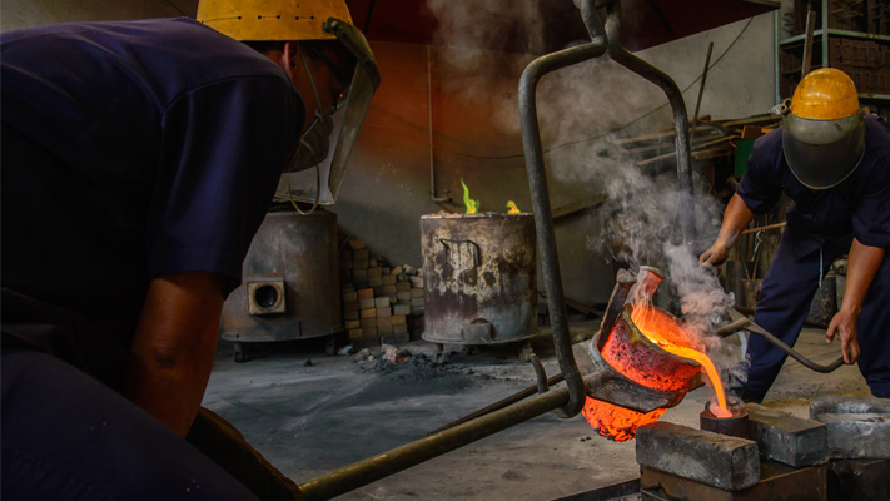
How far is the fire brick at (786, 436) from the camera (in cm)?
230.3
